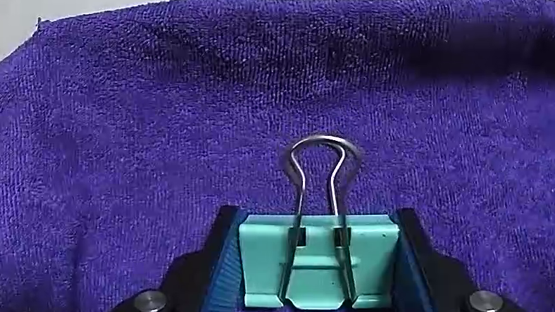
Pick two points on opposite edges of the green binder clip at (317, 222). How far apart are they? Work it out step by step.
Physical size ≈ 3.8 cm
Opposite edges: (242, 222), (393, 222)
Size in the image = 393 - 242 = 151 px
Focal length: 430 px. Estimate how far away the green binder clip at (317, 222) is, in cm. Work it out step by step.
Depth = focal length × physical size / size in the image = 430 × 3.8 / 151 = 10.8 cm
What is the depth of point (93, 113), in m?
0.121
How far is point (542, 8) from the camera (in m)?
0.135
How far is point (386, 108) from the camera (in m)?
0.144
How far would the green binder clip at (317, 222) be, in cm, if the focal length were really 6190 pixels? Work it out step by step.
Depth = focal length × physical size / size in the image = 6190 × 3.8 / 151 = 155.8 cm
